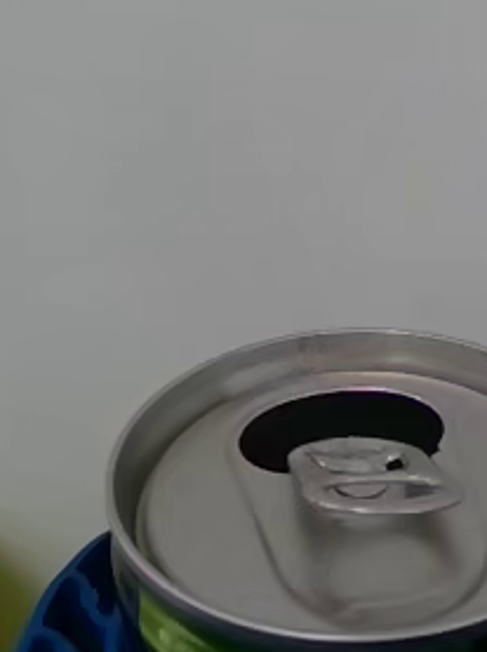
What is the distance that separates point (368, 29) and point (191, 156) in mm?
55

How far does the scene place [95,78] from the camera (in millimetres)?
228

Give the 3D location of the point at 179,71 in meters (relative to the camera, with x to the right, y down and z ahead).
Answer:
(-0.015, -0.060, 0.218)

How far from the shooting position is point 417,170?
0.671 ft

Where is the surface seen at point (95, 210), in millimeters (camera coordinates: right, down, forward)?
(-38, -30, 243)

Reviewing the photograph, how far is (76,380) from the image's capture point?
0.880 ft

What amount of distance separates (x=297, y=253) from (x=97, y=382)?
0.074 meters

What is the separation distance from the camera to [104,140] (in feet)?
0.767

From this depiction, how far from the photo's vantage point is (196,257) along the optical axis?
237 millimetres

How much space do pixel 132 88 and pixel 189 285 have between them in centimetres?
5.2

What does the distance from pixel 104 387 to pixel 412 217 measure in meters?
0.103

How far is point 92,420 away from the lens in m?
0.273

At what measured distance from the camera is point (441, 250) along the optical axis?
8.24 inches

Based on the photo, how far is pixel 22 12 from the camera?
0.748 feet

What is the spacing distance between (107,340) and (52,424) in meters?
0.039

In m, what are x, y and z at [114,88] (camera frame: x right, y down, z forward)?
(-0.032, -0.058, 0.227)

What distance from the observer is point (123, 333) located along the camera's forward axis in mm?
254
